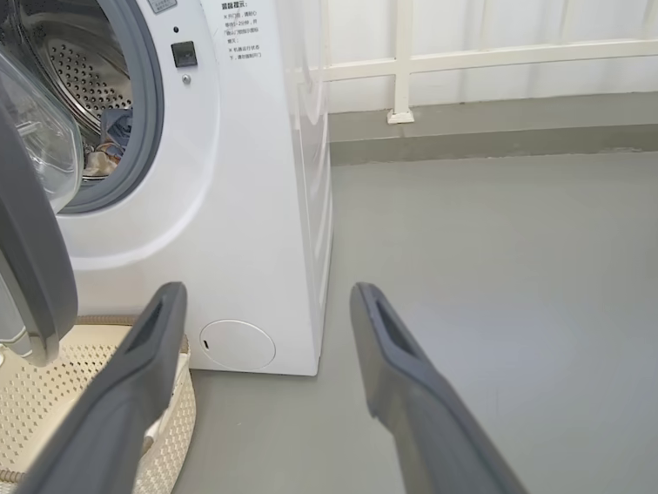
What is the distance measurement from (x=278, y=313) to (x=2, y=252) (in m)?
0.331

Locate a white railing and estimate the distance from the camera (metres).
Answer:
(525,51), 0.990 metres

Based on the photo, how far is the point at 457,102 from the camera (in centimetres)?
113.9

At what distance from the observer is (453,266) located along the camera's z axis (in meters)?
0.742

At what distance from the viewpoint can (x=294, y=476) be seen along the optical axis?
1.513 ft

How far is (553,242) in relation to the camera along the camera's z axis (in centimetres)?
77.3

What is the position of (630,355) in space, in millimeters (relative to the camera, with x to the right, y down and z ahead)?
(360, 130, 577)

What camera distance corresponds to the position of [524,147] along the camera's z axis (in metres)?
1.026

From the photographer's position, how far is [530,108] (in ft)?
3.587

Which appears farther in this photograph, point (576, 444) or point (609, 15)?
point (609, 15)

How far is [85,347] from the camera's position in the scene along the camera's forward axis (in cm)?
52.5

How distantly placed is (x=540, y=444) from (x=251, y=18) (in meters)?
0.497

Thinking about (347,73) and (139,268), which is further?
(347,73)

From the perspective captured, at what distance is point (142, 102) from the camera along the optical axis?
0.364 m

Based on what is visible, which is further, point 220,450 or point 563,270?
point 563,270

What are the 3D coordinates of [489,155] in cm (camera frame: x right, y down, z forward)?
(36.1, -21.0, 103.6)

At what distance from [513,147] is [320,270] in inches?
26.28

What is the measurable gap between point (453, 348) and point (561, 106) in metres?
0.786
